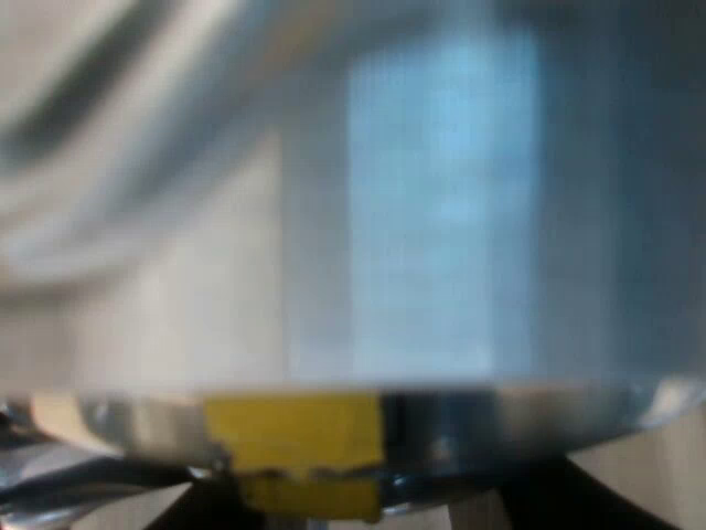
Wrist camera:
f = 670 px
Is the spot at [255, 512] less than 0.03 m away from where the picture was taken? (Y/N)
N
